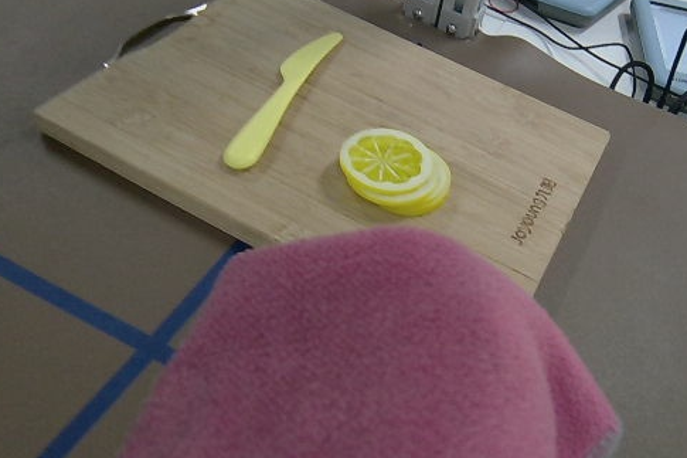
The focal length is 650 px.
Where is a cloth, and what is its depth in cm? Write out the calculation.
Position in the image: (368, 404)
Endpoints: (150, 399), (605, 399)
Size in the image = 605 - 150 = 455 px
Physical size ≈ 9.6 cm
Distance from the camera = focal length · physical size / size in the image = 650 · 9.6 / 455 = 13.7 cm
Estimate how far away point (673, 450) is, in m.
0.359
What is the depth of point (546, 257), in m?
0.413
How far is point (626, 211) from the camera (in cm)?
47.8
